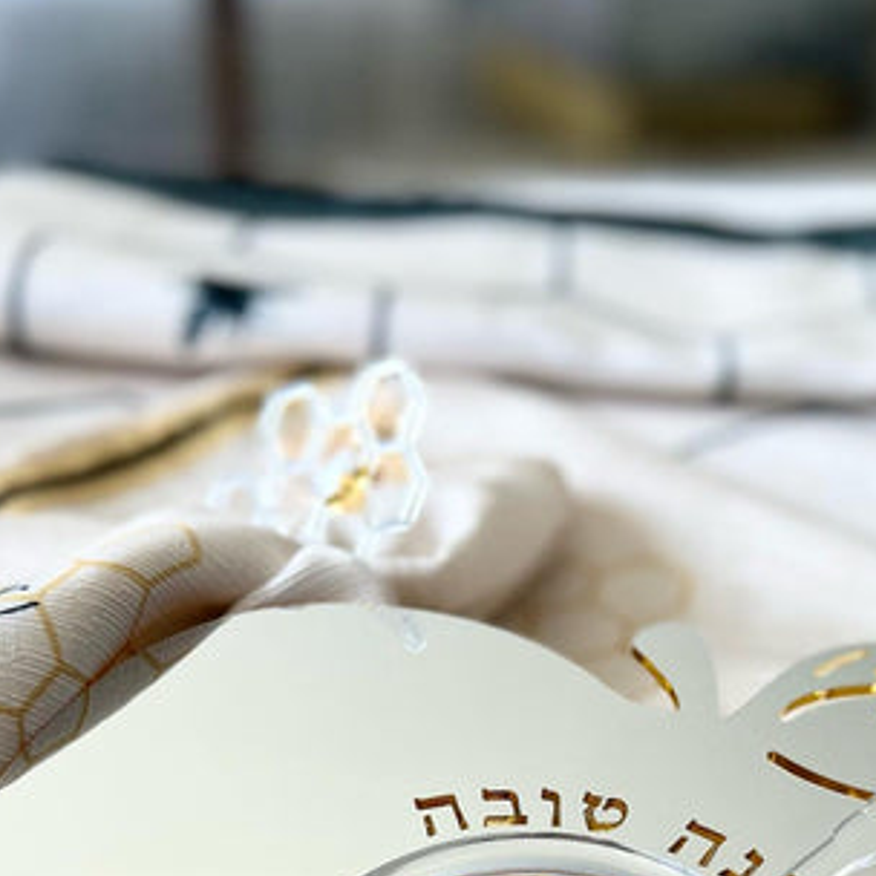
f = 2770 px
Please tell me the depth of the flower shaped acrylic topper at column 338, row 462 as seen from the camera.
It's 0.561m away.
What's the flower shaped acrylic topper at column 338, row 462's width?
Somewhere near 0.043m.
